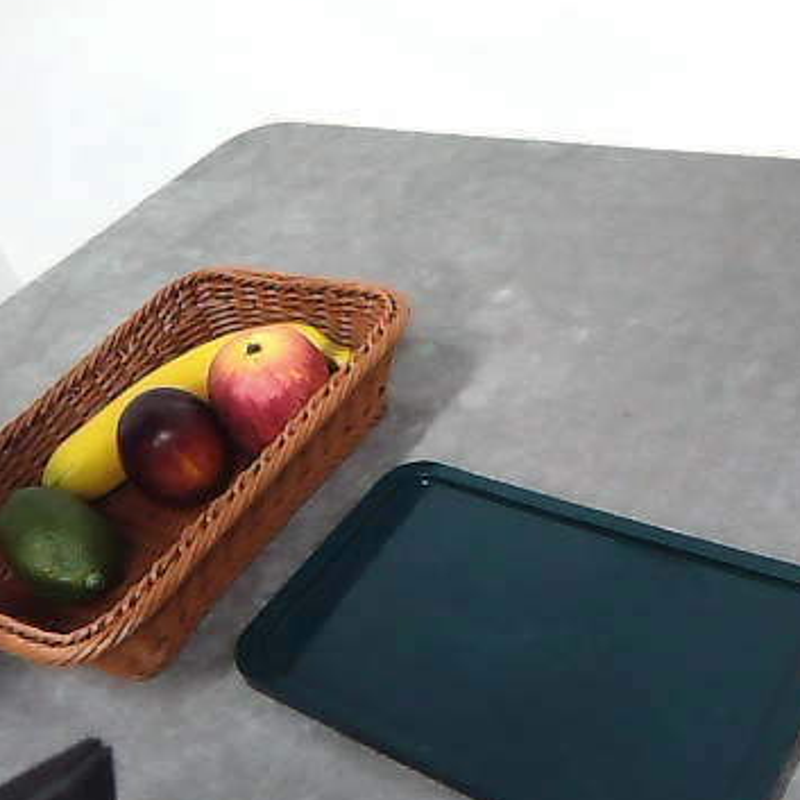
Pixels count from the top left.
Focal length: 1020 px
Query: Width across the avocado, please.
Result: 52 millimeters
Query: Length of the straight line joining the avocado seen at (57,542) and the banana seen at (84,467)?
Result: 67 millimeters
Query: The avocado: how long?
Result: 73 millimeters
